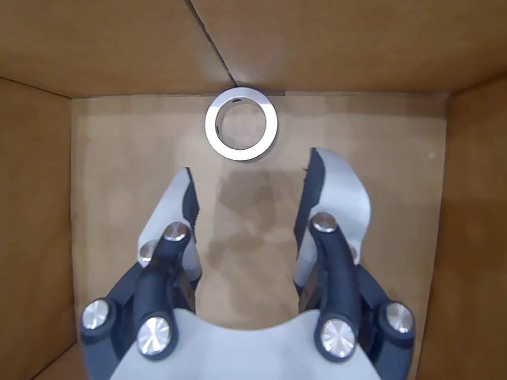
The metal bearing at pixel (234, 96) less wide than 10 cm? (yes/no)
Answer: yes
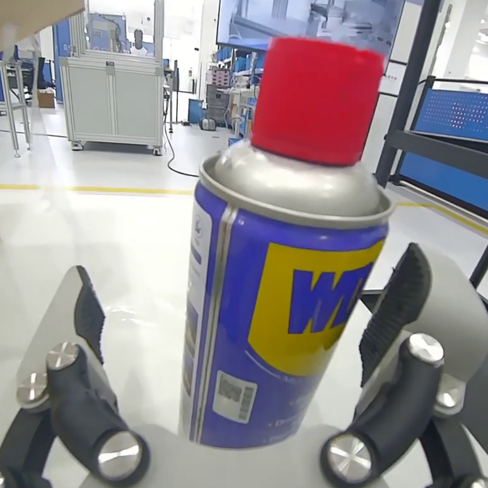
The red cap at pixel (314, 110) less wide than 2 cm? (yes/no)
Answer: no
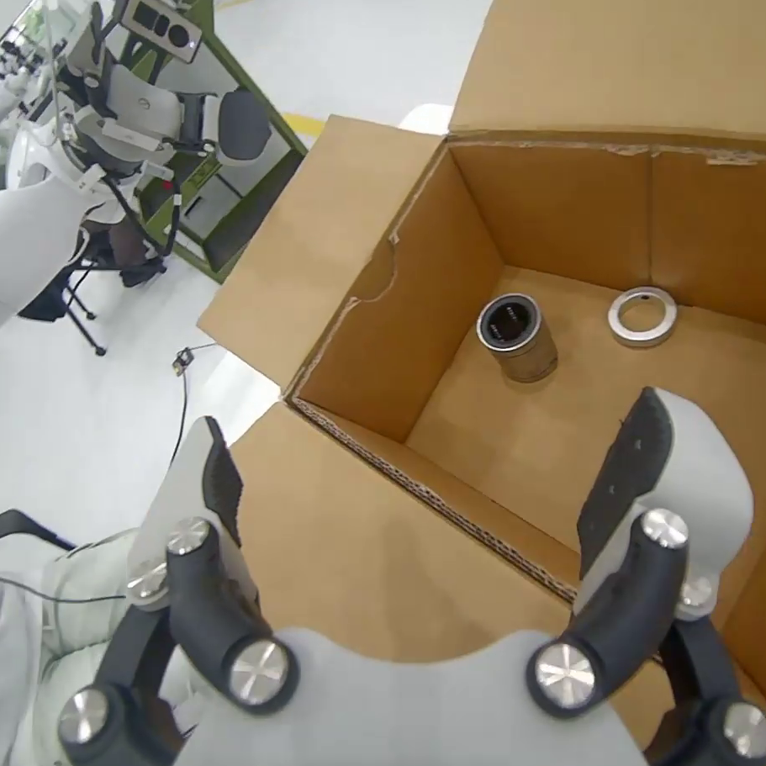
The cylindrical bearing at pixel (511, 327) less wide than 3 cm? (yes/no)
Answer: no
